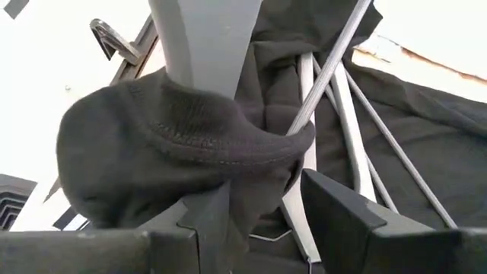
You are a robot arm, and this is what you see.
Query: Depth of the black garment at [157, 140] from the viewer?
(A) 8 centimeters
(B) 53 centimeters
(C) 15 centimeters
(D) 29 centimeters
Result: (A)
Query: Looking at the wrist feed, should the fingers be moved up or down to point at the black garment at [157, 140]?
(A) down
(B) up
Result: (B)
Query: hmm, the black garment at [157, 140]... left of my hand or right?
(A) left
(B) right
Result: (A)
